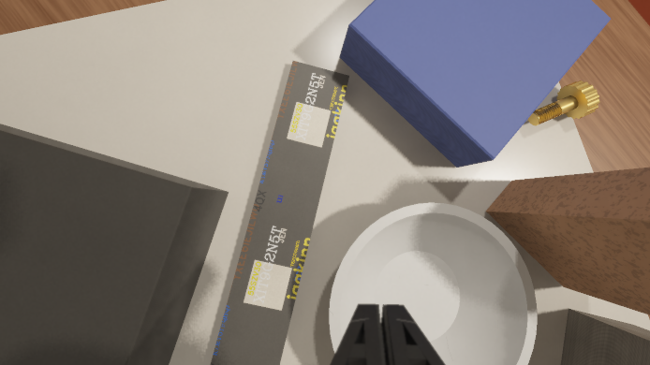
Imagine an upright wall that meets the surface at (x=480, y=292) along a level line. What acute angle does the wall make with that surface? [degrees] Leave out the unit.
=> 45
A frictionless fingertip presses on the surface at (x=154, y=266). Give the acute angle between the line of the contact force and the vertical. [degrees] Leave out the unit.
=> 0
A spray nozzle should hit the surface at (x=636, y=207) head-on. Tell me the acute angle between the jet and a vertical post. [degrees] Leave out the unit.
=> 90
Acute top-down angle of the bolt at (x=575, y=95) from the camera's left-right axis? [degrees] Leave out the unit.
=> 23
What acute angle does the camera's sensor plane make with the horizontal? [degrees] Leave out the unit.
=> 5
